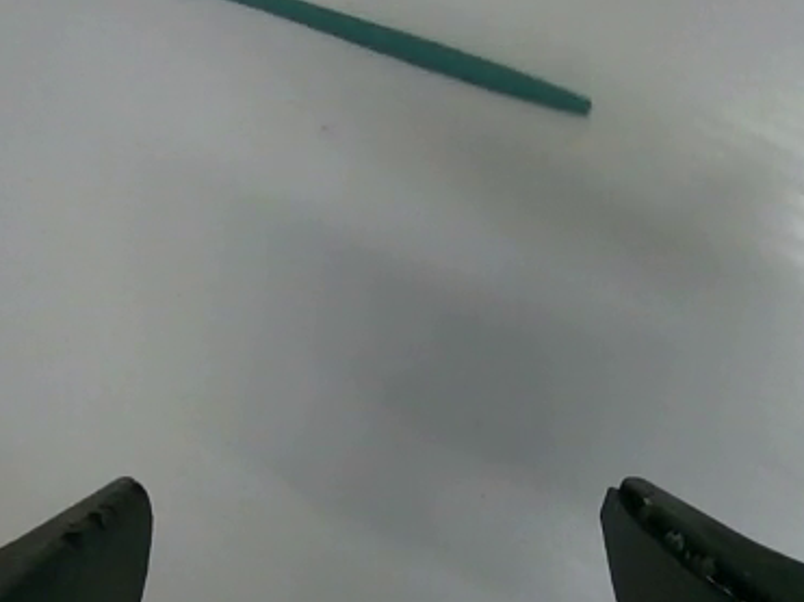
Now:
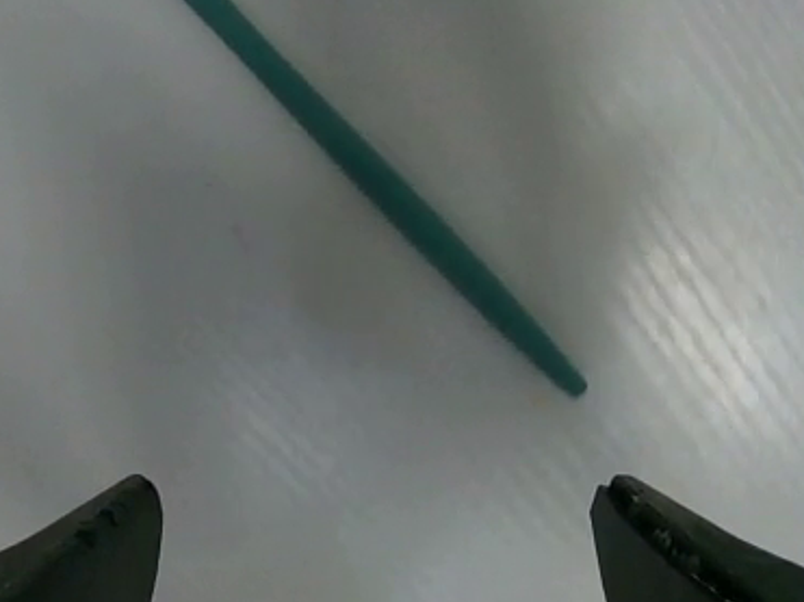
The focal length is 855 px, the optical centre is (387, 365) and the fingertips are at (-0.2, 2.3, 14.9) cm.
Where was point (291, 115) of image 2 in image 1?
[349, 42]
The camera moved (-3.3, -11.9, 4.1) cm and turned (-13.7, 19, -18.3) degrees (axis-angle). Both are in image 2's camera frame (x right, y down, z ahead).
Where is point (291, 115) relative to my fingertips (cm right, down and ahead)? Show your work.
In image 1: (349, 42)
Lens distortion: small
Corrected for the turn = (349, 42) rotated by (13.7, -19, 18.3) degrees = (193, -290)
Shift in y = -290 - 115 = -405 px
Pixels from centre = -290 - 365 = -655 px
Depth = (focal length · move down - pixels from centre · move ahead) / shift = (855 · (-11.9) - (-655) · 4.1) / (-405) = (-10174.5 - (-2685.5)) / (-405) = -7489 / (-405) = 18.5 cm
Right of the camera = (x - centre x) · depth / focal length = (291 - 387) · 18.5 / 855 = -2.1 cm
Down from the camera = (y - centre y) · depth / focal length = (115 - 365) · 18.5 / 855 = -5.4 cm
From the fingertips = (right, down, depth) - fingertips = (-2.1, -5.4, 18.5) - (-0.2, 2.3, 14.9) = (-1.9, -7.7, 3.6) cm
Between the fingers? no
